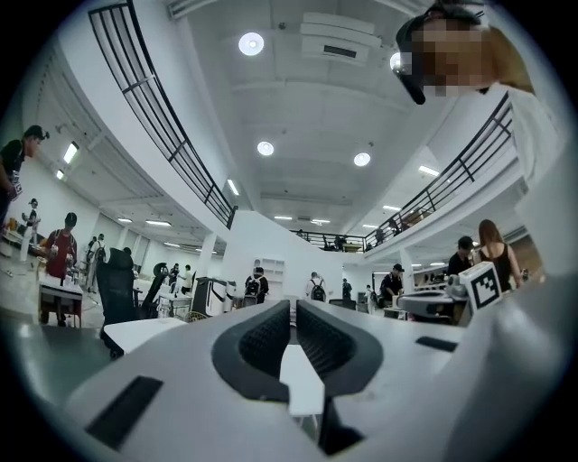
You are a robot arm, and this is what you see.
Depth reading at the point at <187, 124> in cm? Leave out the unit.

216

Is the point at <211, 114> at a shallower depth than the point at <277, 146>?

yes

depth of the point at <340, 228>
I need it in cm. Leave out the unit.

937

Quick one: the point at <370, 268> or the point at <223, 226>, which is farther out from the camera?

point at <370, 268>

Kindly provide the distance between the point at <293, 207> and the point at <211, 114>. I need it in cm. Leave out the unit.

607

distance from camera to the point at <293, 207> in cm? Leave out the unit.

802

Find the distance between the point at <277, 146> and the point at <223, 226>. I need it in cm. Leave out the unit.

357

